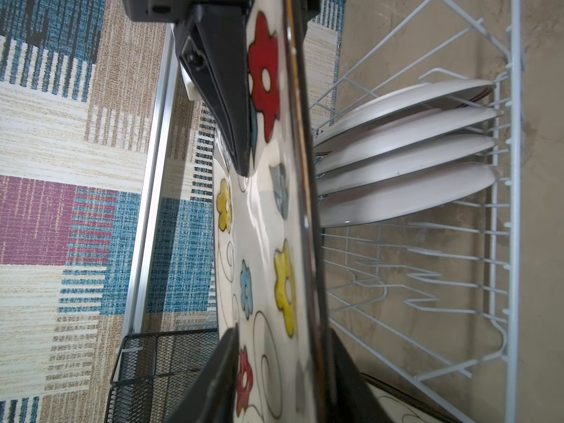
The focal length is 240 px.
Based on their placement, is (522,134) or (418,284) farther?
(418,284)

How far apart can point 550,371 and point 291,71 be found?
0.313 m

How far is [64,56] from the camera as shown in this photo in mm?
420

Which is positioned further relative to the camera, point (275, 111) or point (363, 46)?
point (363, 46)

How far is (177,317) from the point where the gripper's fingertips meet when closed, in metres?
0.471

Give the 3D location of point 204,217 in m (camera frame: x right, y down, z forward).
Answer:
(-0.165, 0.011, 0.504)

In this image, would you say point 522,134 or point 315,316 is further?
point 522,134

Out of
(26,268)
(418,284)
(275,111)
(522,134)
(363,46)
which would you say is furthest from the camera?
(363,46)

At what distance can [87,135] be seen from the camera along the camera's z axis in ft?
1.418

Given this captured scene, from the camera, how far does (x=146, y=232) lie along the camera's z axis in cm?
42.1

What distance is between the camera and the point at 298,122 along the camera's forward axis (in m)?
0.072

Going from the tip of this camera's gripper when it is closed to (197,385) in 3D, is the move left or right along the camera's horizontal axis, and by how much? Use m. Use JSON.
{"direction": "left", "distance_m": 0.024}

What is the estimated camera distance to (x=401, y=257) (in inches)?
14.03

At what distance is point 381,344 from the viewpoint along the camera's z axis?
37.9 cm

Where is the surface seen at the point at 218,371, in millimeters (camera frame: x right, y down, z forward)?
(-19, 44, 71)

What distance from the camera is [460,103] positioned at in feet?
0.634

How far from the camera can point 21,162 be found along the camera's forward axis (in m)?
0.396

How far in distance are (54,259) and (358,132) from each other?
52.2cm

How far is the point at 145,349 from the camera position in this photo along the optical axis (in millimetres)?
437

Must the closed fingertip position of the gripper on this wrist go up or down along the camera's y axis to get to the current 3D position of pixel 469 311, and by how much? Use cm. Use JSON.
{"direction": "down", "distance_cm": 5.4}

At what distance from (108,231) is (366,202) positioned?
1.515 feet

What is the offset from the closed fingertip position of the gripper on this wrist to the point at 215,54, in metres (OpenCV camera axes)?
(-0.032, -0.119, 0.016)

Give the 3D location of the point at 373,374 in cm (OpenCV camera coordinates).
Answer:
(14.8, 24.5, 38.5)

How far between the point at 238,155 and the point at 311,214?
7.1 centimetres

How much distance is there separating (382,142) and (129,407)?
0.425 meters

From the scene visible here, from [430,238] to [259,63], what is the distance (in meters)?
0.314

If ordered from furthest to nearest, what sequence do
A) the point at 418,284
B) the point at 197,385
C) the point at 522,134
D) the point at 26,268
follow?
the point at 26,268, the point at 418,284, the point at 522,134, the point at 197,385
